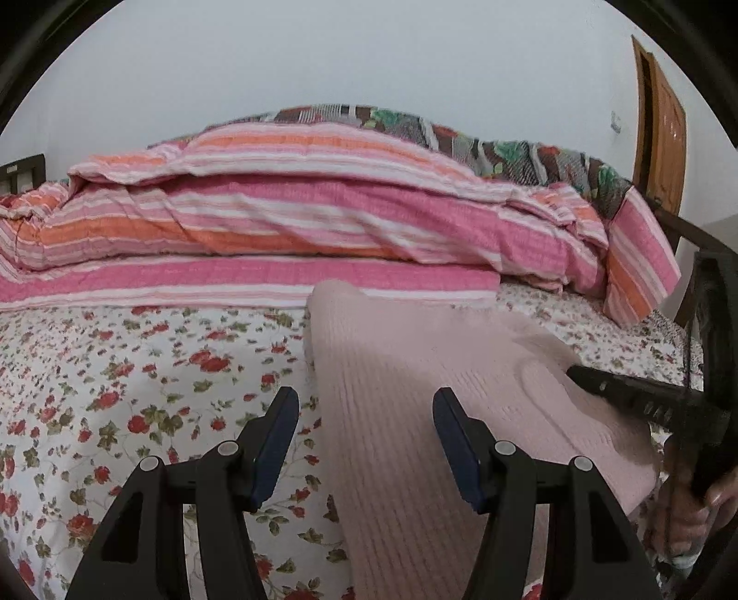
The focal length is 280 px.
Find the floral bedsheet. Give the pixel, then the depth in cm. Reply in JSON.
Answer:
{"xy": [138, 369], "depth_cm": 18.6}

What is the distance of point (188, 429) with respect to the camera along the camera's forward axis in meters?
0.153

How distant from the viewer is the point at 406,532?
8.6cm

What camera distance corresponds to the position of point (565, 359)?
193 mm

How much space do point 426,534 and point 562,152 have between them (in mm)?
734

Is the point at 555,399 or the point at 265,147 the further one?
the point at 265,147

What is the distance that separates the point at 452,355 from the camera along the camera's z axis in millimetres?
189

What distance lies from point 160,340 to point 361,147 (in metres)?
0.354

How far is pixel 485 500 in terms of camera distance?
0.061m

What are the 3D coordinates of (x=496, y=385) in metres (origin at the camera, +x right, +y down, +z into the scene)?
(0.081, 0.040, 0.160)

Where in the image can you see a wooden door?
(659, 124)

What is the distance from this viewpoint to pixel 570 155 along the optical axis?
44.0 cm

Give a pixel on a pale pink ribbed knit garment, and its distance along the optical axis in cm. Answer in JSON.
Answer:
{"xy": [415, 369], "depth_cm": 17.0}

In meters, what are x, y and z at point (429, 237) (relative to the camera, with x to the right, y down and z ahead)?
(0.093, -0.121, 0.389)

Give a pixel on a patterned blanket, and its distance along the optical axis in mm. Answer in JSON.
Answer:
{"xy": [484, 147], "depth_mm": 499}

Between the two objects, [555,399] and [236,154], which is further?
[236,154]

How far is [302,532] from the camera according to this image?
0.111m

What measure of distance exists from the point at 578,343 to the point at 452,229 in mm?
245

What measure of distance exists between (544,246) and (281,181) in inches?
17.18

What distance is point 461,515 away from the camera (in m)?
0.088

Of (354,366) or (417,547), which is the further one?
(354,366)
